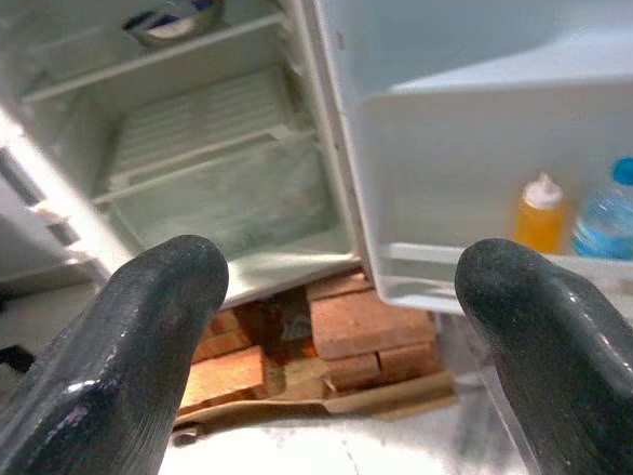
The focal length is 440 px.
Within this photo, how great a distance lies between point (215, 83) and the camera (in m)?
0.890

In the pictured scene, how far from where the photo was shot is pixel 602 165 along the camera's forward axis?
18.23 inches

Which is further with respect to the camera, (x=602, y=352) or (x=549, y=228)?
(x=549, y=228)

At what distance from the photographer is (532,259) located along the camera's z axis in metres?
0.084

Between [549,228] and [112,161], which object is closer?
[549,228]

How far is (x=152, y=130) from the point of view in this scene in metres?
0.809

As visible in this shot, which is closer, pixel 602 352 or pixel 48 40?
pixel 602 352

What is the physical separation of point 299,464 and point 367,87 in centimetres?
69.5

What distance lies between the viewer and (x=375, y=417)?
2.833 ft

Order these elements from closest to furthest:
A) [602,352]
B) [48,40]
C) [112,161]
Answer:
[602,352], [48,40], [112,161]

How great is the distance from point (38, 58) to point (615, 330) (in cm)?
73.7

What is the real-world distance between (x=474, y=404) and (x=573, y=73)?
2.136 ft

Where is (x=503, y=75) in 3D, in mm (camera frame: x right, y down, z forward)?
(175, -151, 410)

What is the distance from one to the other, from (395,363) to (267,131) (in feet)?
1.571

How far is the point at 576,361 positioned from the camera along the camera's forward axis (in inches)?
2.54

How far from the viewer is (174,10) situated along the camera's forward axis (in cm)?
62.9

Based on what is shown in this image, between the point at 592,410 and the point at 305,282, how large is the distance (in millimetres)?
784

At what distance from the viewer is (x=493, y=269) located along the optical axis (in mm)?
89

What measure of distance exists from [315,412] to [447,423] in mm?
253

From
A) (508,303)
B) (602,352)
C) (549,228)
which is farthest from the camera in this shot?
(549,228)

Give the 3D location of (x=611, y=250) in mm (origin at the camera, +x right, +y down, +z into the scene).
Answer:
(336, 15, 502)

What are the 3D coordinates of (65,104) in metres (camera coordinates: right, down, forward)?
(-0.410, -0.217, 0.715)

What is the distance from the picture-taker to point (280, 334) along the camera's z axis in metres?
1.029
